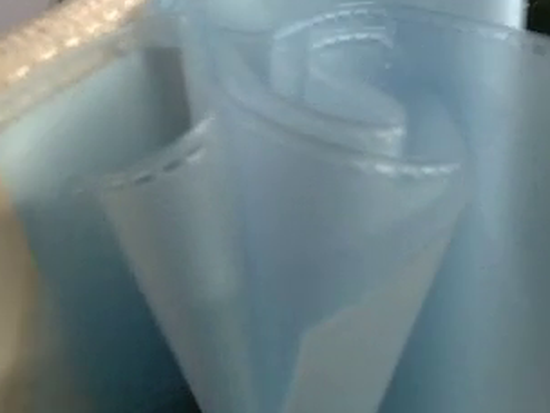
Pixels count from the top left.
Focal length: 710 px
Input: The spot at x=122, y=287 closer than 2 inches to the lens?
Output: no
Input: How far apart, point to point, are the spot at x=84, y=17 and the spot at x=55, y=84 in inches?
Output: Just about 0.3 inches.
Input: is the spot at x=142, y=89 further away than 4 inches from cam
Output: no
